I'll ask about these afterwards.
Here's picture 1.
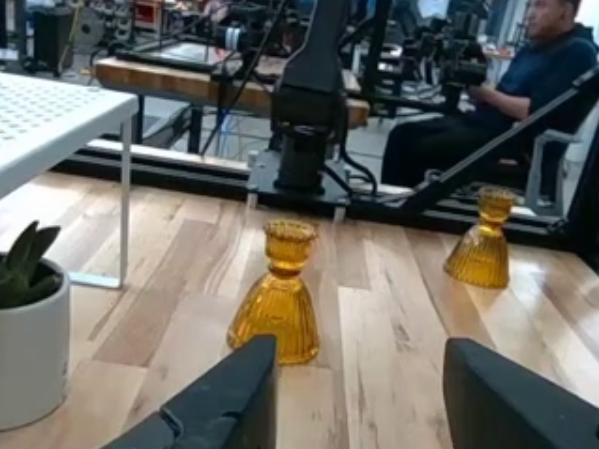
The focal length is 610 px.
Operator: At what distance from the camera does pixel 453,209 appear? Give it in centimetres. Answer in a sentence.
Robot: The depth of pixel 453,209 is 82.6 centimetres.
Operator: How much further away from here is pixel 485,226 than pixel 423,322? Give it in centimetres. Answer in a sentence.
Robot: The front-to-back separation from pixel 423,322 back to pixel 485,226 is 10.2 centimetres.
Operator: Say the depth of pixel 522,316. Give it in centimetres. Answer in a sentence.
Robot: From where the picture was taken, pixel 522,316 is about 59.4 centimetres away.
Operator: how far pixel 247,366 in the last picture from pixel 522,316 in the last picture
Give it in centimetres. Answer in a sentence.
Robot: The straight-line distance between pixel 247,366 in the last picture and pixel 522,316 in the last picture is 55.9 centimetres.
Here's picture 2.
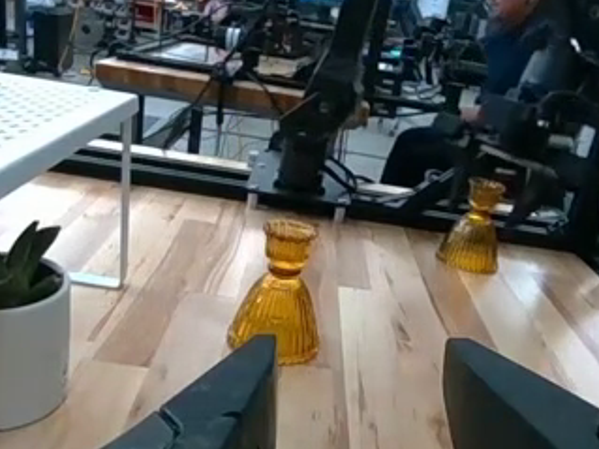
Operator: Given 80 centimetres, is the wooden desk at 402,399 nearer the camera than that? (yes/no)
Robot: yes
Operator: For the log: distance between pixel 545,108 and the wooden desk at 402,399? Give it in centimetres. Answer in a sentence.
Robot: The direct distance between pixel 545,108 and the wooden desk at 402,399 works out to 37.9 centimetres.
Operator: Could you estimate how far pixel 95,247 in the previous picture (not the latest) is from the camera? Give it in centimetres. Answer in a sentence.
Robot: From where the picture was taken, pixel 95,247 in the previous picture (not the latest) is about 58.8 centimetres away.
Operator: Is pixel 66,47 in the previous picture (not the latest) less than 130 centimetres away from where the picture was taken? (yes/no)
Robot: no
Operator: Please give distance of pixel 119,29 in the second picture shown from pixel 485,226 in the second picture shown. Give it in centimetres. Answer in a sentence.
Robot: The vector from pixel 119,29 in the second picture shown to pixel 485,226 in the second picture shown has a length of 254.3 centimetres.
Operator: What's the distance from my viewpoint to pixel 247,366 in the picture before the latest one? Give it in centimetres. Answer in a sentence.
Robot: Pixel 247,366 in the picture before the latest one sits 8.9 centimetres from the camera.
